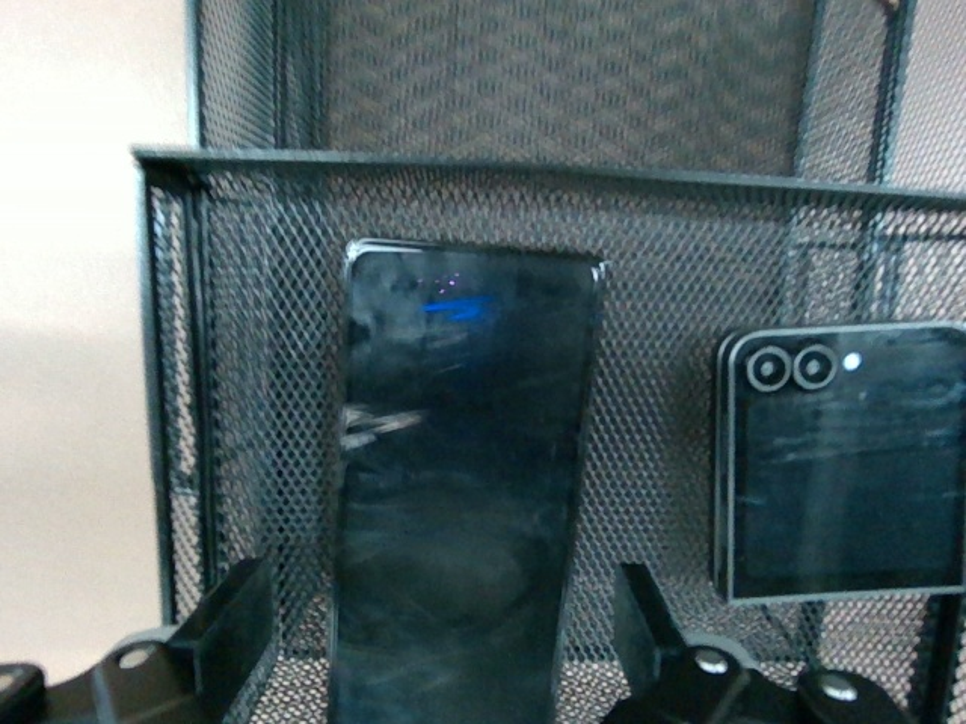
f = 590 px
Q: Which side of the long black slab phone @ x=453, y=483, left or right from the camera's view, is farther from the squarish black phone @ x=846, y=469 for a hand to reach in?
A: left
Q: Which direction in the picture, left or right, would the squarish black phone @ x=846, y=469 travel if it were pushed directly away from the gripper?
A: right
